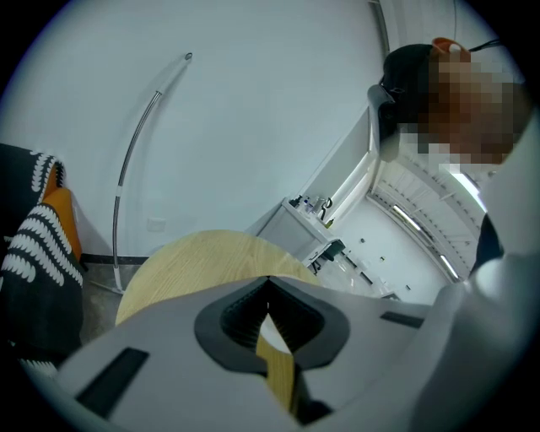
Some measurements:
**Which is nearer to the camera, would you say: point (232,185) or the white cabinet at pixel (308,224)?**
Point (232,185).

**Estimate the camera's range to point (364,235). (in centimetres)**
428.8cm.

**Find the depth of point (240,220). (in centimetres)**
89.3cm.

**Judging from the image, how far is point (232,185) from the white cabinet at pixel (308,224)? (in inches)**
25.2in.

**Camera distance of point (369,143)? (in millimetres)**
1782mm.

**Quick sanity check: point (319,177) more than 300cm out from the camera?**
No.

